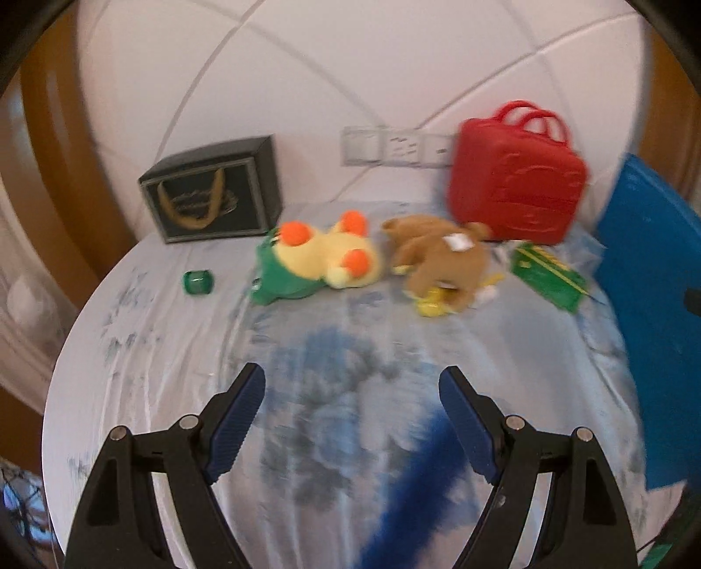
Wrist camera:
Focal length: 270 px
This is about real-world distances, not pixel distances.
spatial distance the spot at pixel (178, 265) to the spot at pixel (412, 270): 44.2 cm
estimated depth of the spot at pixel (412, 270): 32.3 cm
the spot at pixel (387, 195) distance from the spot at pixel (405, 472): 53.8 cm
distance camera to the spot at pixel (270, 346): 34.9 cm
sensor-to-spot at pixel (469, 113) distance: 42.3 cm
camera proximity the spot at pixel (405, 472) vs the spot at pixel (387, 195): The spot at pixel (405, 472)
